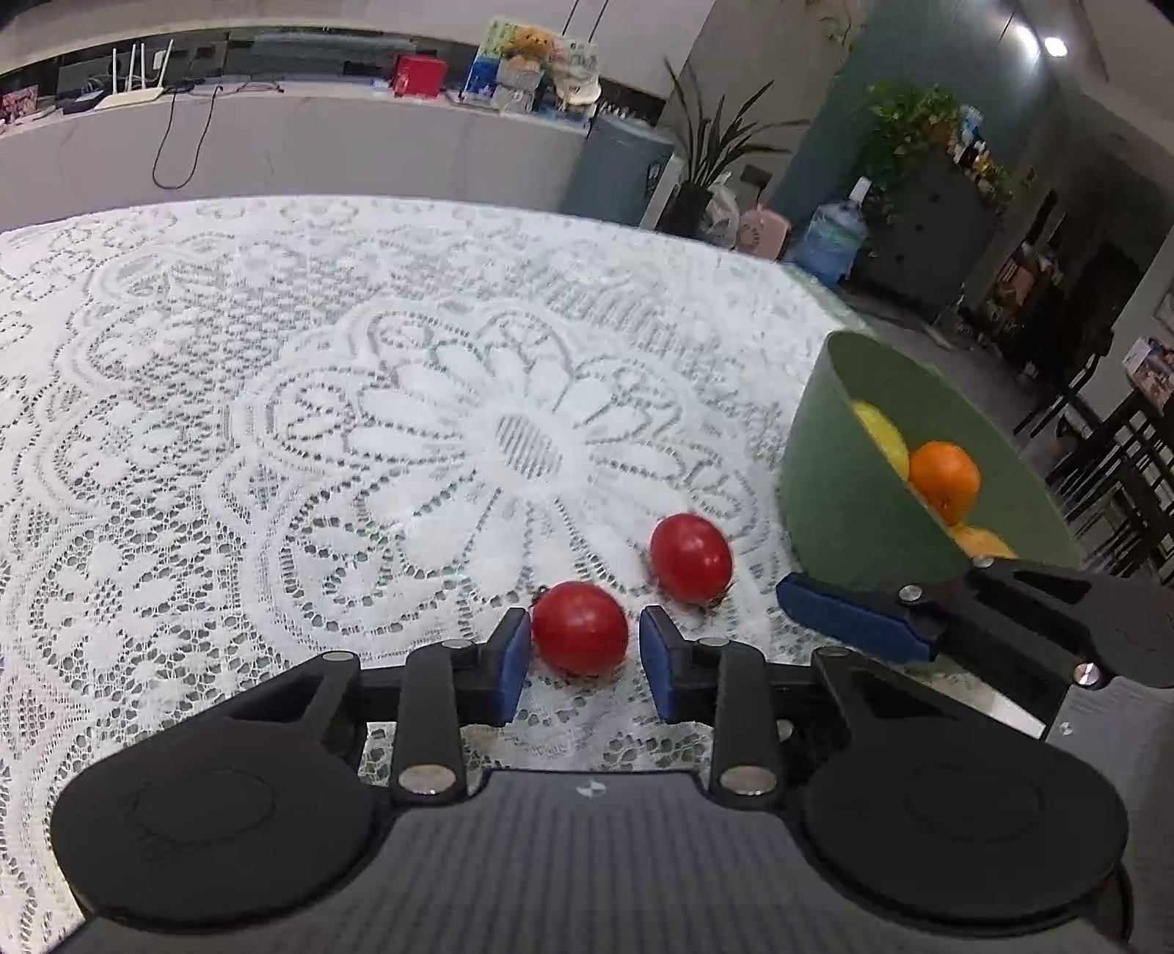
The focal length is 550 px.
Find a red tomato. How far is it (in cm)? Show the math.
Position in the image: (690, 555)
Edge pixels: (671, 517), (713, 601)
Size in pixels = sqrt((713 - 671)^2 + (601 - 517)^2) = 94 px
Physical size ≈ 3.6 cm
Depth = focal length * physical size / size in pixels = 550 * 3.6 / 94 = 21.1 cm
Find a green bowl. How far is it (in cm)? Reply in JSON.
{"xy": [858, 525], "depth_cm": 19.4}
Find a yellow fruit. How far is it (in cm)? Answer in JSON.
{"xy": [980, 538], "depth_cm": 22.9}
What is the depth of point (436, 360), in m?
0.257
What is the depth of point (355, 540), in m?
0.176
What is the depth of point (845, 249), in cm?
215.2
